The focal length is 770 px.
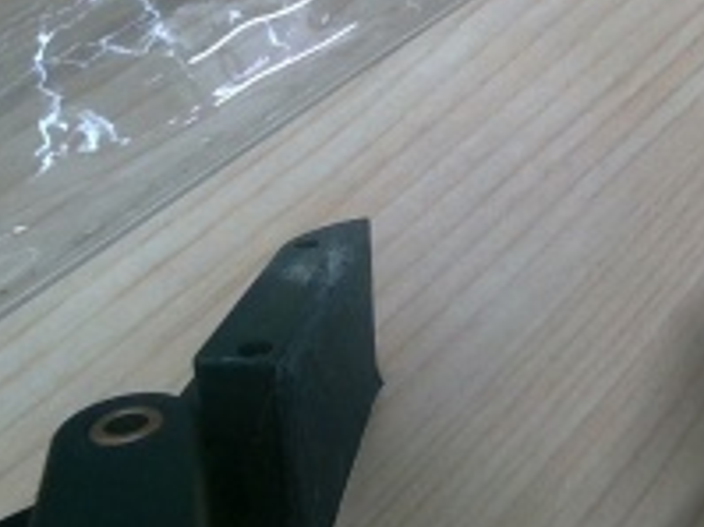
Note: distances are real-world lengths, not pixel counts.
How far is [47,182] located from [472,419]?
0.079m

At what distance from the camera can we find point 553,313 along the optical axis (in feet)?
0.356

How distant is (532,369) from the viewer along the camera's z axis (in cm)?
10.5

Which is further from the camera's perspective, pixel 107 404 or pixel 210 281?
pixel 210 281

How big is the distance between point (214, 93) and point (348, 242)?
0.061 meters

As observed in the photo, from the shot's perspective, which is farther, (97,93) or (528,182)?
(97,93)

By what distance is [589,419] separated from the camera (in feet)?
0.329

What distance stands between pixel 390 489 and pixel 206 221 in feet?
0.170

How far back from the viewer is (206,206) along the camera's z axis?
12.7 cm

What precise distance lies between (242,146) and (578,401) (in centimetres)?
6.9

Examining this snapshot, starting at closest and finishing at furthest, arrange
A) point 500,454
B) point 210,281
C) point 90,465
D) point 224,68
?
1. point 90,465
2. point 500,454
3. point 210,281
4. point 224,68

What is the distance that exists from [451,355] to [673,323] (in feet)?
0.107

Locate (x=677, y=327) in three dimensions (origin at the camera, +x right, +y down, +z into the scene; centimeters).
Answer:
(4.7, 0.9, 10.4)

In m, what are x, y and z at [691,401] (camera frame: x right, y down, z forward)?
(0.046, 0.019, 0.099)

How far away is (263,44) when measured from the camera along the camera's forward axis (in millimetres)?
143

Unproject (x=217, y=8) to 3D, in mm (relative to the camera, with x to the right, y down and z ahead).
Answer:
(-24, -47, 149)

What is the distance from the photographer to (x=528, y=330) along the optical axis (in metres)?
0.108

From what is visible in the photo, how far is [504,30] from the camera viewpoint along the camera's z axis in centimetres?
13.6

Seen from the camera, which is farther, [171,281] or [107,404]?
[171,281]

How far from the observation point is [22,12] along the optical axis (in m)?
0.156

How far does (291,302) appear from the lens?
0.256 ft

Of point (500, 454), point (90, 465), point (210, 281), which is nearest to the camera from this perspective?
point (90, 465)
